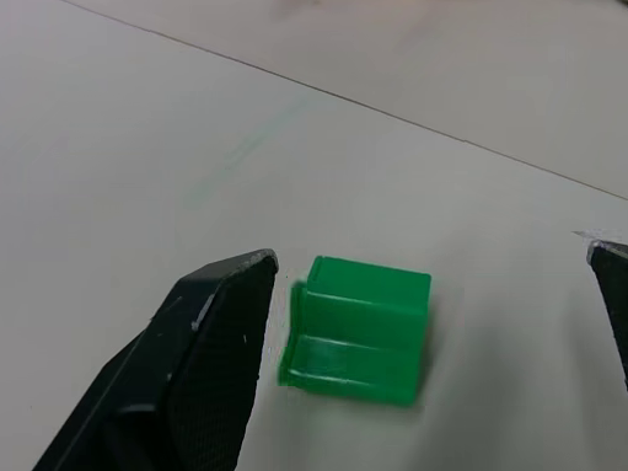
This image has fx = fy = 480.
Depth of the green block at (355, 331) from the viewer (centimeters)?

Close to 11.2 centimeters.

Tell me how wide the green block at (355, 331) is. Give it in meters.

Looks like 0.032 meters.

